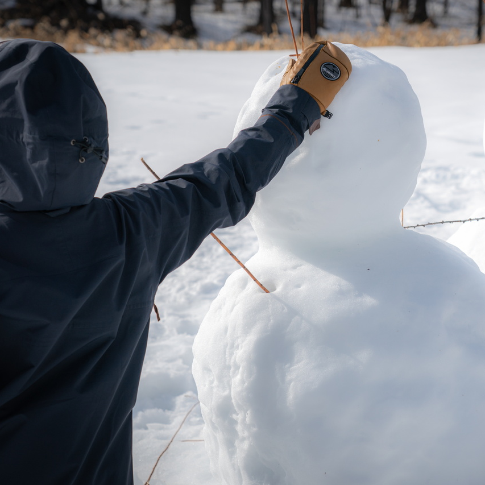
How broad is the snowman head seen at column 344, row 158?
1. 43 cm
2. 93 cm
1

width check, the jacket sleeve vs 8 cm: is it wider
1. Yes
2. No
1

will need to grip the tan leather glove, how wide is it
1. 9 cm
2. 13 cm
2

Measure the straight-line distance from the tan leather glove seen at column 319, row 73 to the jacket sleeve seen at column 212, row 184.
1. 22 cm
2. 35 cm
2

